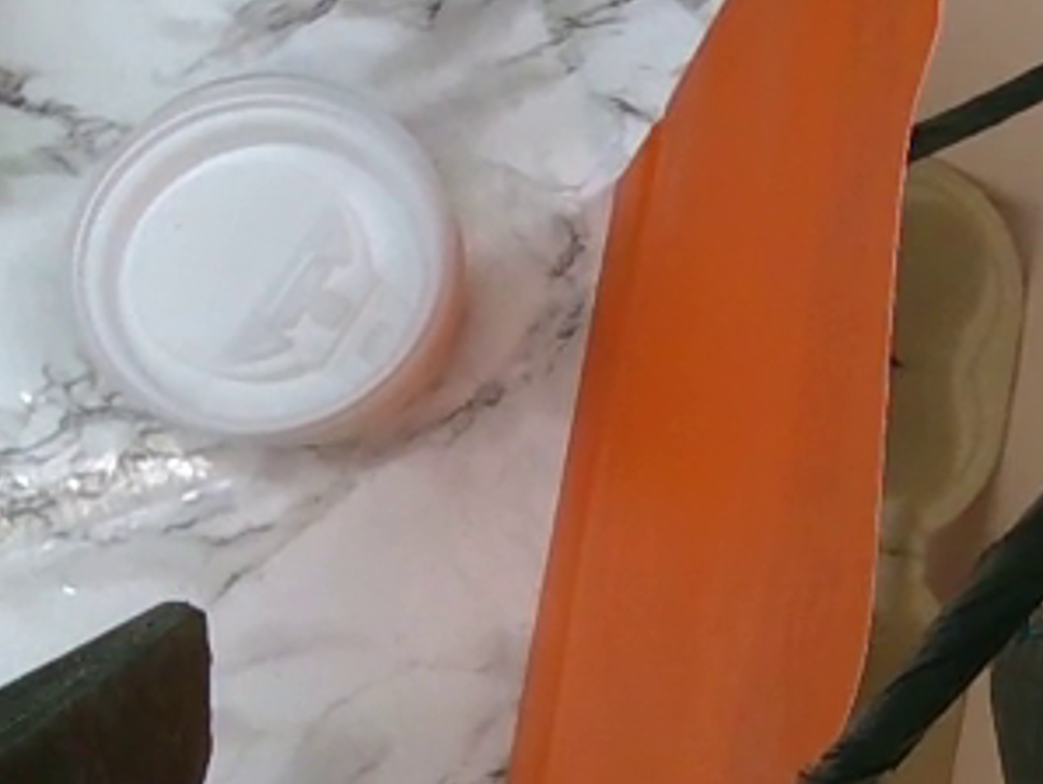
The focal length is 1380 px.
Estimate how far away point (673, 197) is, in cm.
31.0
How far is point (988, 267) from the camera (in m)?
0.379
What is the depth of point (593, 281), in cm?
41.5
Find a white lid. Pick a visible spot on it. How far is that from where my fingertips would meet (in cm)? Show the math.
Where the fingertips would meet: at (601, 637), depth ~ 14.9 cm
White lid: at (267, 239), depth ~ 35.0 cm
Ahead = object depth - fingertip depth = 35.0 - 14.9 = 20.1 cm
Right of the fingertips ~ -9.4 cm
Down from the fingertips ~ -7.6 cm
Total distance = sqrt(ahead**2 + right**2 + down**2) = sqrt(20.1**2 + (-9.4)**2 + (-7.6)**2) = 23.5 cm
